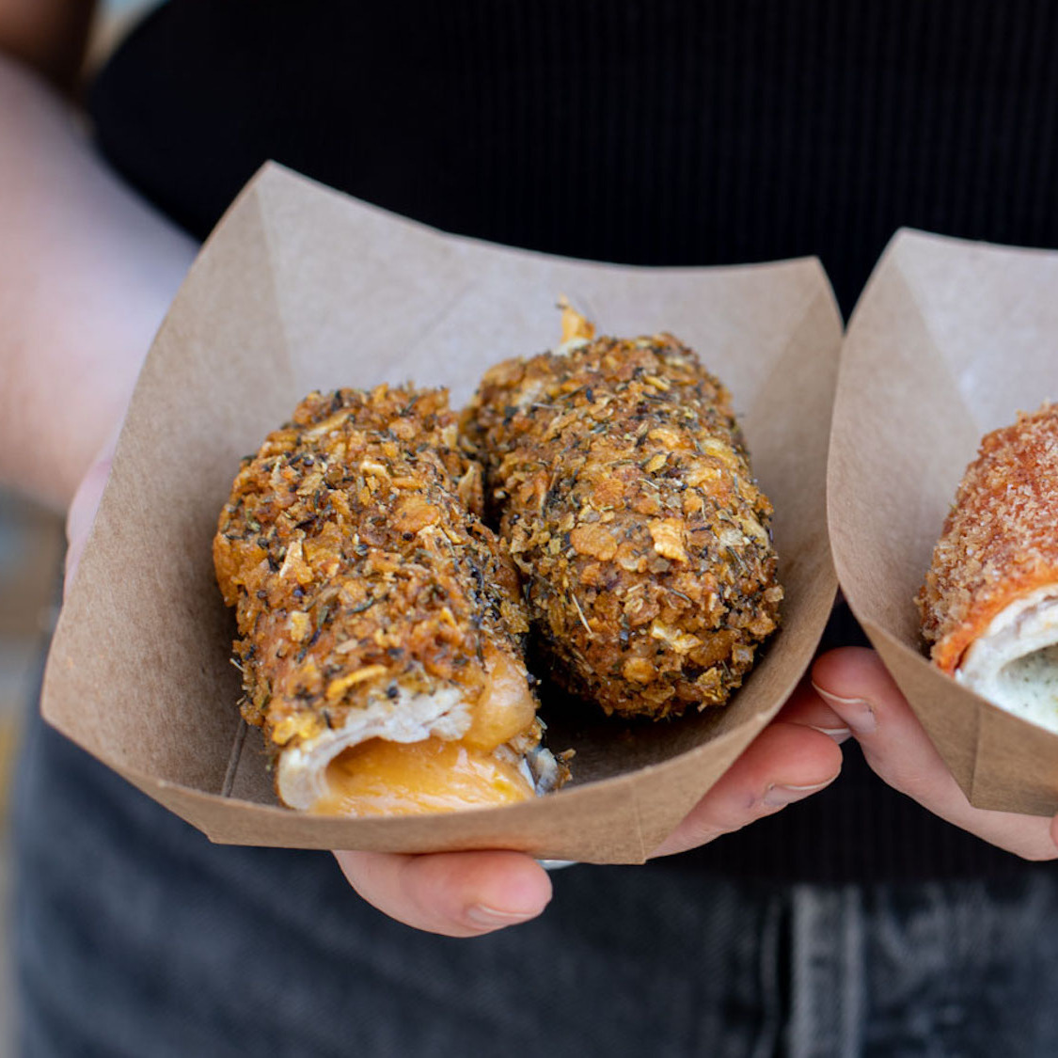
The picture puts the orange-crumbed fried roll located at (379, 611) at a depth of 0.310 metres.
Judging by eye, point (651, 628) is 0.322 metres from the camera.
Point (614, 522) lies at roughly 0.328 metres from the camera.
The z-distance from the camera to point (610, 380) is 0.363 metres.
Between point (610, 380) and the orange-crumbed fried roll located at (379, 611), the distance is 0.082 metres.
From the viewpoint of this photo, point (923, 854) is 0.405 metres away.
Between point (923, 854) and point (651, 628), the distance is 0.121 metres.
